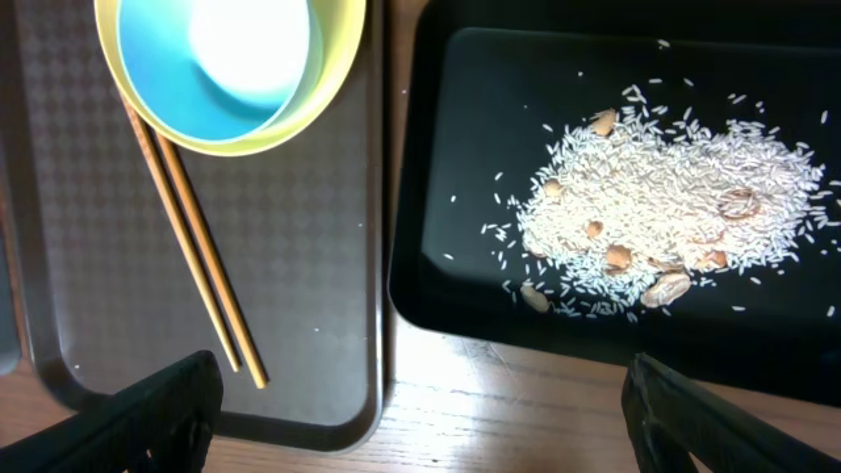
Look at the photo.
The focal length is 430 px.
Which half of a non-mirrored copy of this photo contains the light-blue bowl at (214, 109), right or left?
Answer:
left
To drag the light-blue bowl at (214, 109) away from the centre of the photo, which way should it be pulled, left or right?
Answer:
left
